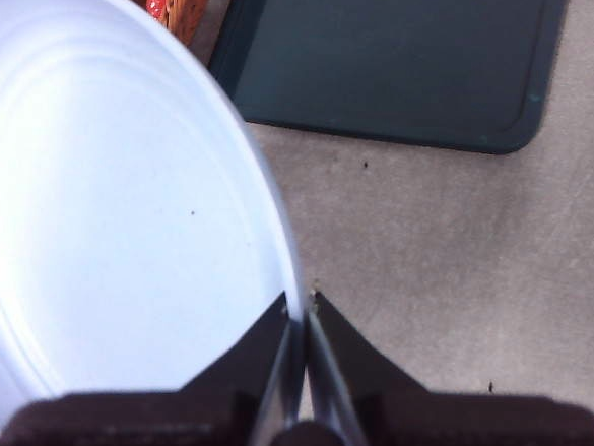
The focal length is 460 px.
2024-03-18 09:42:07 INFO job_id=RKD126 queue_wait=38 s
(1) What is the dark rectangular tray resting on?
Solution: The dark tray is resting on a greyish surface.
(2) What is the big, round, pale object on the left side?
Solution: It looks like a plate.
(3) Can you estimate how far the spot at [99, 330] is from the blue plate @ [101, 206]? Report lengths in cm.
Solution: The spot at [99, 330] lies at a distance from the blue plate @ [101, 206] of about 5.1 cm.
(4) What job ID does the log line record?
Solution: RKD126
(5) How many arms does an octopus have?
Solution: An octopus has eight arms.
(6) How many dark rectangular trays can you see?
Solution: Just one.
